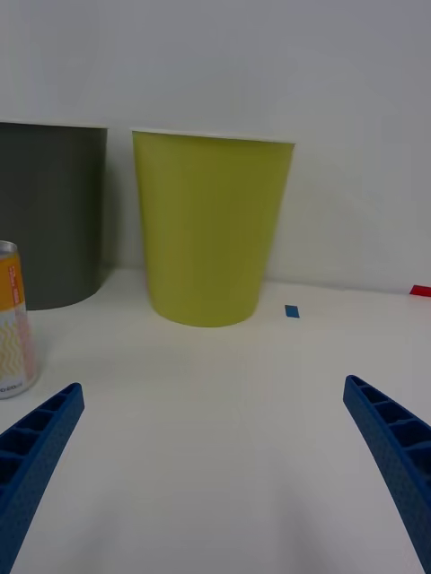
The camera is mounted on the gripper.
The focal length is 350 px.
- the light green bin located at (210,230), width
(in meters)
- 0.169 m wide.
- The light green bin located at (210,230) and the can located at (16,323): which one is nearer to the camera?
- The can, it seems.
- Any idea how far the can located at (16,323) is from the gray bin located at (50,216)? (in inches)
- My estimate is 6.7 in.
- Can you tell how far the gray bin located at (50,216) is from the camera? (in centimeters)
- Close to 41.7 cm.
